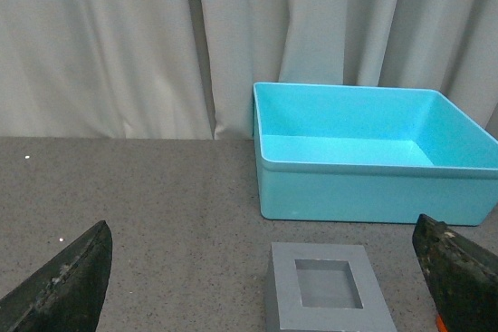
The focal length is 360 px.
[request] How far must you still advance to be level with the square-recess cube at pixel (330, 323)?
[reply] About 102 millimetres.
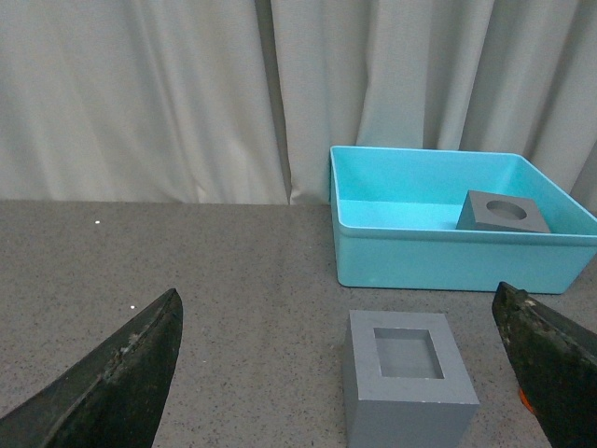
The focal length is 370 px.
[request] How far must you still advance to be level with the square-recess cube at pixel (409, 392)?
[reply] About 103 millimetres.
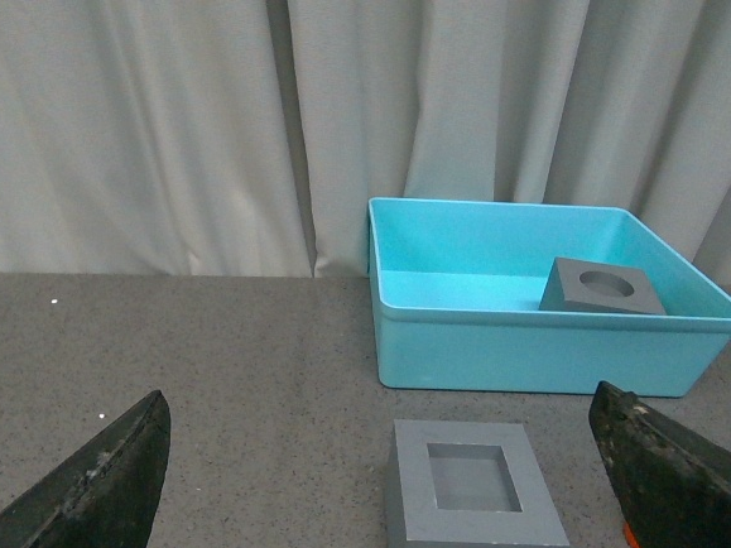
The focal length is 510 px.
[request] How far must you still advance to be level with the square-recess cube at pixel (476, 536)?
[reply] About 101 millimetres.
